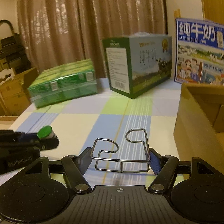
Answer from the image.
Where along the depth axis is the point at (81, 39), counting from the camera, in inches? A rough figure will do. Approximately 49 inches.
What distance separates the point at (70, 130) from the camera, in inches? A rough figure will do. Approximately 13 inches.
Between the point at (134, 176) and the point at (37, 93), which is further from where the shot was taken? The point at (37, 93).
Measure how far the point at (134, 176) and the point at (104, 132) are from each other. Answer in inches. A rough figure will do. Approximately 5 inches.
